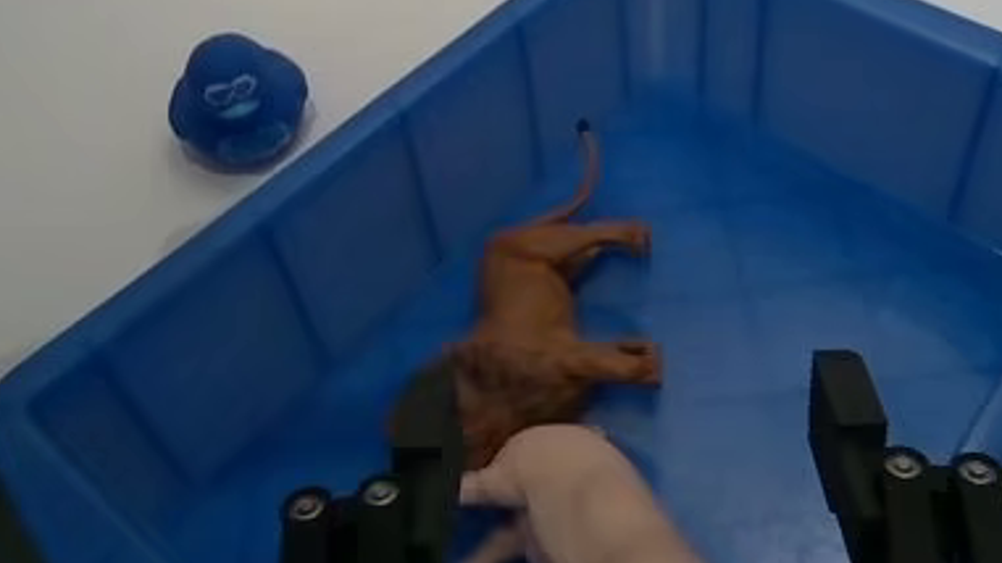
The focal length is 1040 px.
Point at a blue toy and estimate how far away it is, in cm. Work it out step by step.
Location: (238, 98)
Endpoints: (179, 76), (296, 135)
Span in pixels = √((296 - 179)² + (135 - 76)²) = 131 px
True span ≈ 4.2 cm
Distance = focal length × true span / span in pixels = 1040 × 4.2 / 131 = 33.3 cm
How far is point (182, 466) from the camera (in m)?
0.262
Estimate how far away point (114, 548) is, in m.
0.194
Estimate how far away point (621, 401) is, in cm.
28.8
